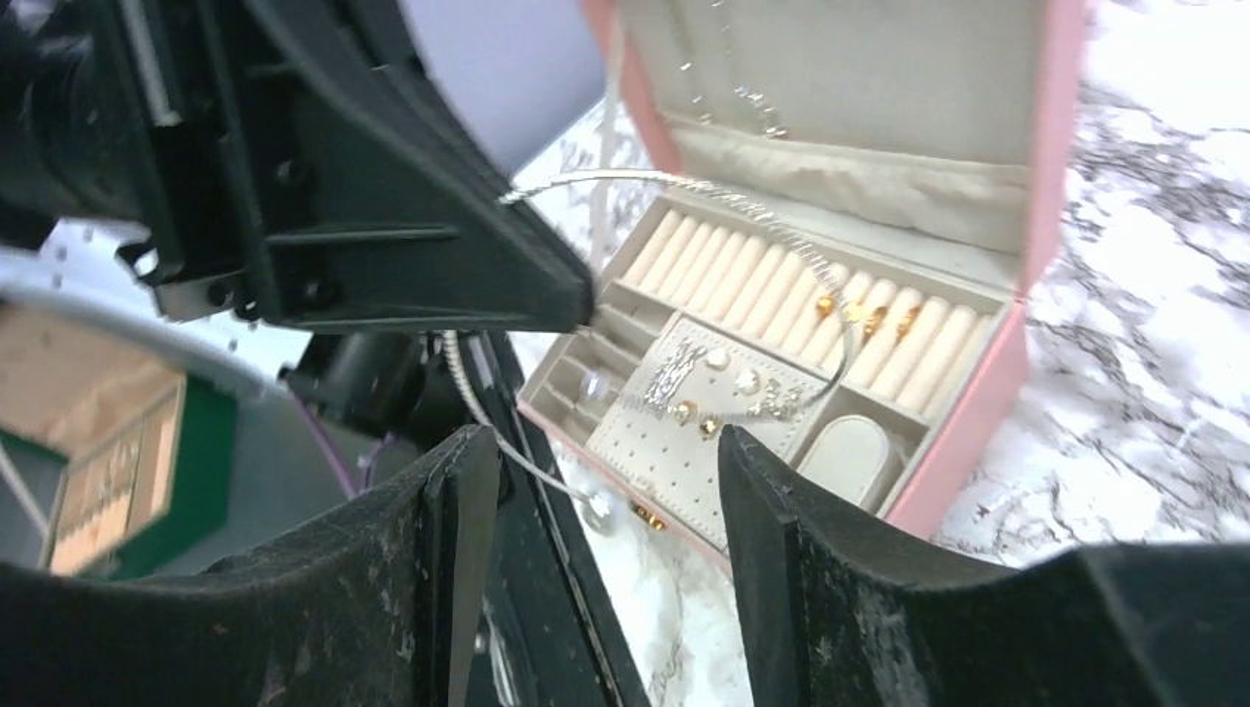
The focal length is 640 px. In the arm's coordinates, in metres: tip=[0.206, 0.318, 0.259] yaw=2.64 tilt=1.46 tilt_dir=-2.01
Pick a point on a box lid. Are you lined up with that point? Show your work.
Box lid: pixel (917, 89)
Where the gripper would land, going straight down: (857, 614)
Gap right in the picture ≈ 0.096 m
Gap up in the picture ≈ 0.162 m
Picture right, in the arm's axes = (cos(yaw), sin(yaw)) = (cos(2.64), sin(2.64)) = (-0.877, 0.481)
Picture up, in the arm's axes = (-sin(yaw), cos(yaw)) = (-0.481, -0.877)
Move = gap right × picture right + gap up × picture up = 0.096 × (-0.877, 0.481) + 0.162 × (-0.481, -0.877) = (-0.162, -0.096) m
Goal = tip + move = (0.206, 0.318) + (-0.162, -0.096) = (0.044, 0.222) m
Length of the move = √((-0.162)² + (-0.096)²) = 0.188 m
Lined up (within 0.02 m)? 0.188 ≥ 0.02, so no
